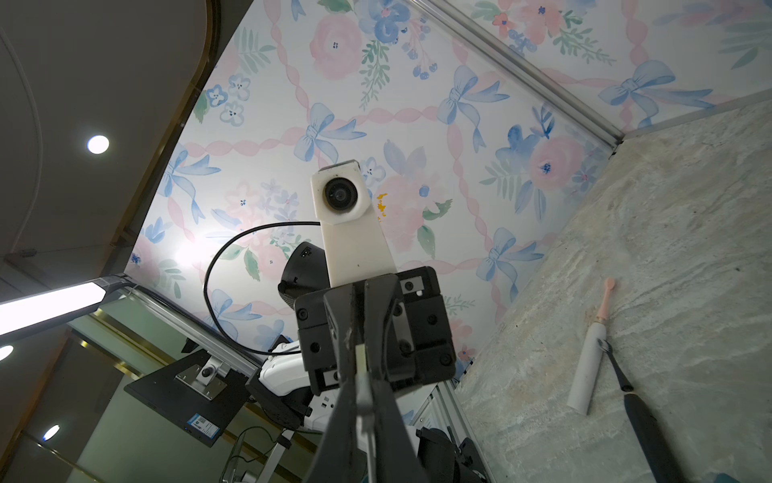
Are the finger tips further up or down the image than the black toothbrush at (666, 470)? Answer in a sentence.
The finger tips are further up in the image.
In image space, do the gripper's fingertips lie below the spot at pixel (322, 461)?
No.
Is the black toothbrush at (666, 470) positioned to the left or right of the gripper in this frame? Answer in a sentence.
In the photo, the black toothbrush at (666, 470) is found to the right of the gripper.
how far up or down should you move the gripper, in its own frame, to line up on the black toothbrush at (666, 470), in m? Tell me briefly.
Move the gripper 0.238 m down.
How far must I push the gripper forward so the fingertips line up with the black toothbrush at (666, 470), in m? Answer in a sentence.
Depth-wise, along the approach, the black toothbrush at (666, 470) lies in front of the fingers by 0.094 m.
